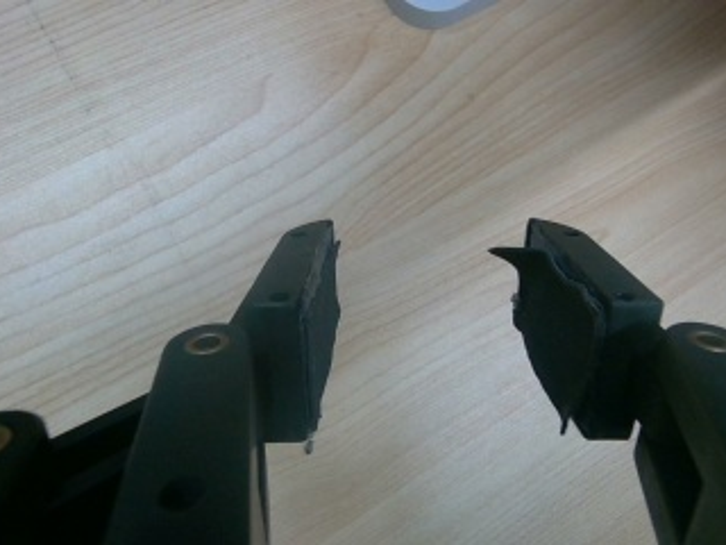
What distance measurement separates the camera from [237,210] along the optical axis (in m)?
0.206

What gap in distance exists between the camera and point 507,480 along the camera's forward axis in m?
0.196

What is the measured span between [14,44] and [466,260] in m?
0.206

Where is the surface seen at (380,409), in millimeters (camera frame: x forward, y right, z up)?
(197, 7, -55)

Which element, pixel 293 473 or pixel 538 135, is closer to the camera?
pixel 293 473

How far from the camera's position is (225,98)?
0.214 m

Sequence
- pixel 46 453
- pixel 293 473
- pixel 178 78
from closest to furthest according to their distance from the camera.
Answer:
pixel 46 453 → pixel 293 473 → pixel 178 78

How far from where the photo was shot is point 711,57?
0.778 feet

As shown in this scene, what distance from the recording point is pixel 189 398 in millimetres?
67

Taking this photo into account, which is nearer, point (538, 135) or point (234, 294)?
point (234, 294)

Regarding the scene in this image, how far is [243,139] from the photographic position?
21.1 centimetres

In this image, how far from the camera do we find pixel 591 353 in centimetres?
7.9

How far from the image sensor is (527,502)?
0.195 metres

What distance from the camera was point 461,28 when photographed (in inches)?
8.98

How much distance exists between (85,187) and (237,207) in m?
0.059

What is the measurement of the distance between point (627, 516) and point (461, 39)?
0.729 ft

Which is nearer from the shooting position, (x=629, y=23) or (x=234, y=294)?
(x=234, y=294)

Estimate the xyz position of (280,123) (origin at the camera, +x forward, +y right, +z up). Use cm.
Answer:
(21.4, -3.5, 6.4)

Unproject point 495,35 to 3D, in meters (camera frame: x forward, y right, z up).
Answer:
(0.229, 0.063, 0.113)

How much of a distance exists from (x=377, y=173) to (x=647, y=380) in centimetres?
15.5

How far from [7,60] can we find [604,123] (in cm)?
26.0

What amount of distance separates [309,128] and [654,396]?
0.176m

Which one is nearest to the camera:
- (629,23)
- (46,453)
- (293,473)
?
(46,453)
